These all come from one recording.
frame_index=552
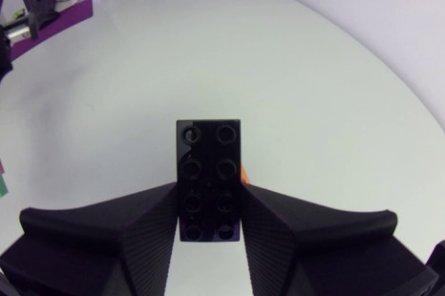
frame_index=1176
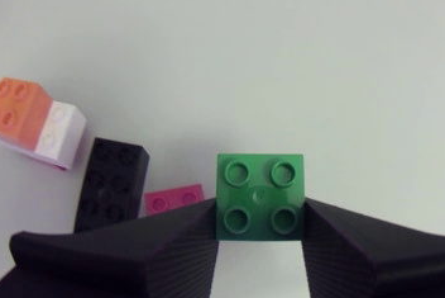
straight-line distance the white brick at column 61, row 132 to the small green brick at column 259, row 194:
10.9 centimetres
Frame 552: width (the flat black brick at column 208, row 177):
3.1 centimetres
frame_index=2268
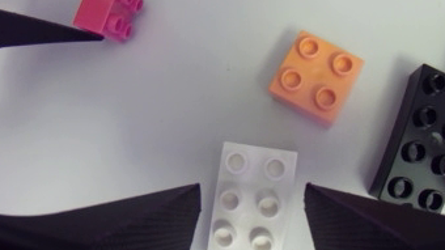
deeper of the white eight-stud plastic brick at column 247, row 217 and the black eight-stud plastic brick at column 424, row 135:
The white eight-stud plastic brick
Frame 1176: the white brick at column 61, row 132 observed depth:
12.3 centimetres
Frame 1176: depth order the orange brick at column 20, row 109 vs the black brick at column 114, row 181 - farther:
The black brick
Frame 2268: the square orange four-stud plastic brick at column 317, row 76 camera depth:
12.2 centimetres
